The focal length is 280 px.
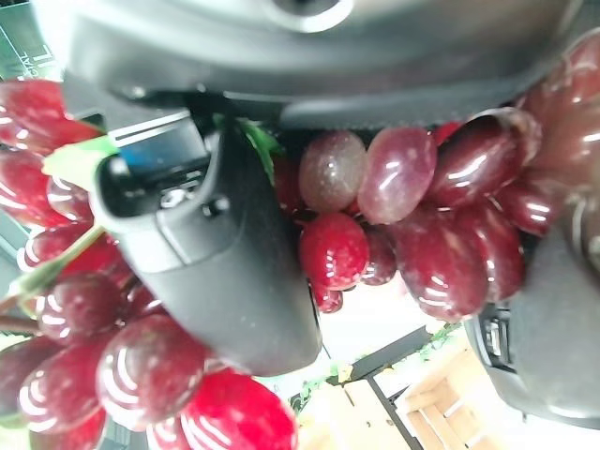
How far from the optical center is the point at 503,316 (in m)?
0.120

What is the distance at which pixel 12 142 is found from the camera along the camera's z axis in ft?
0.250

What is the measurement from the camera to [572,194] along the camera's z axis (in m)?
0.073

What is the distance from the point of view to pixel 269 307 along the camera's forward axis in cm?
6.9

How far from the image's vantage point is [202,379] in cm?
7.5

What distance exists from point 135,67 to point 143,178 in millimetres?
19

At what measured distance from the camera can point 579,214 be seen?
71 millimetres

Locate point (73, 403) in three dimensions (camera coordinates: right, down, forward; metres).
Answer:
(-0.057, 0.043, 0.069)

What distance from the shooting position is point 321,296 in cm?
8.7

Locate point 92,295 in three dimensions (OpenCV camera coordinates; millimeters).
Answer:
(-55, 17, 74)

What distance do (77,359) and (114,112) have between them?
0.206 ft

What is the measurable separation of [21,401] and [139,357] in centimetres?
3.6

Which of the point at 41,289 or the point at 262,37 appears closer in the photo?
the point at 262,37

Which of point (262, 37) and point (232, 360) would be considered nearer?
point (262, 37)

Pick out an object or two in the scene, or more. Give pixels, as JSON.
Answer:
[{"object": "grapes", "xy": [442, 225]}]

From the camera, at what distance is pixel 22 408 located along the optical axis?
6.7cm

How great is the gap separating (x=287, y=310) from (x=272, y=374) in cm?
2.5

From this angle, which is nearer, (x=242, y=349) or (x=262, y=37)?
(x=262, y=37)
